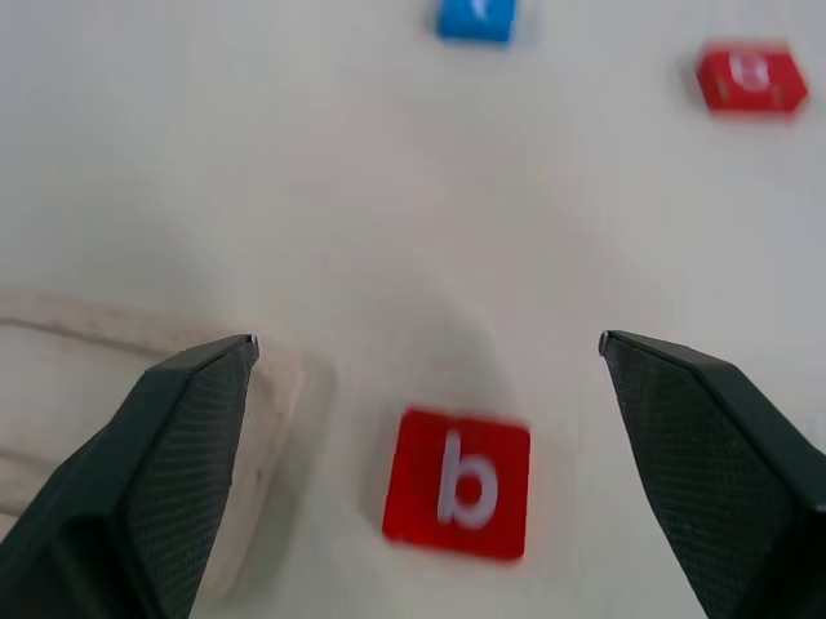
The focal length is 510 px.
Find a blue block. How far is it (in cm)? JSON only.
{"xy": [483, 19], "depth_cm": 20.5}
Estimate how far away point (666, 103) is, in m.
0.194
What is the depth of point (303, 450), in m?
0.137
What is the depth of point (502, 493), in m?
0.121
